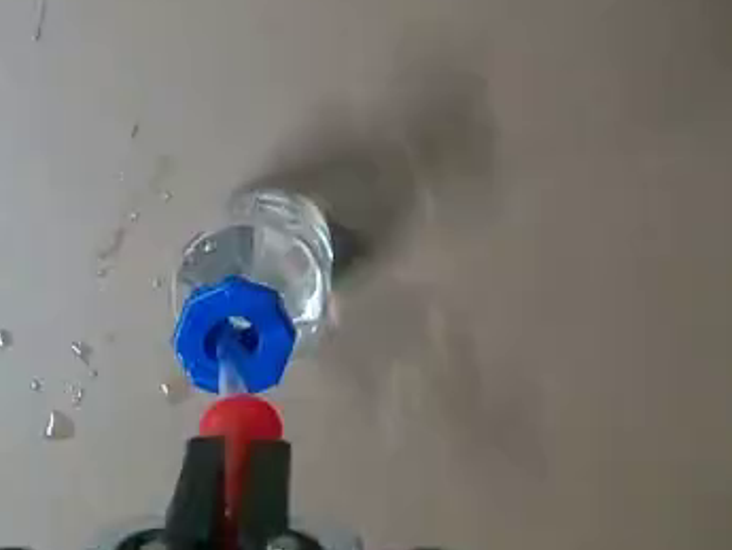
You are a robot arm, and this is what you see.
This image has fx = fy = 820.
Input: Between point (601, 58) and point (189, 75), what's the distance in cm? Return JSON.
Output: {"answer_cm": 16.3}
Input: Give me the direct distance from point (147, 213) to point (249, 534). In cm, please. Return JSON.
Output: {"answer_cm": 23.7}
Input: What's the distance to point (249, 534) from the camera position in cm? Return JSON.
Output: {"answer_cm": 11.7}
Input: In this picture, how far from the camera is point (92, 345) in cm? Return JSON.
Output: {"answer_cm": 35.0}
